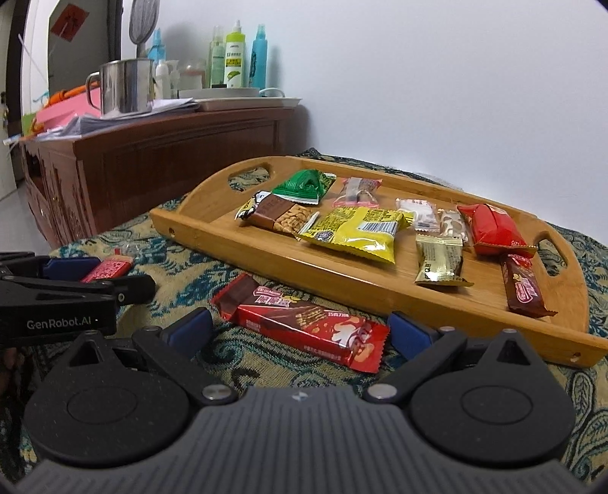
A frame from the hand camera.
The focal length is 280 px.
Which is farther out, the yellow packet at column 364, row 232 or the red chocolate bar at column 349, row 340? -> the yellow packet
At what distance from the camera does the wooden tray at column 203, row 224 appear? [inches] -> 8.1in
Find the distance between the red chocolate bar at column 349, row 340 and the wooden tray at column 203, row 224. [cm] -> 13.9cm
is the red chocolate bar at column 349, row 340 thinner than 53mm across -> yep
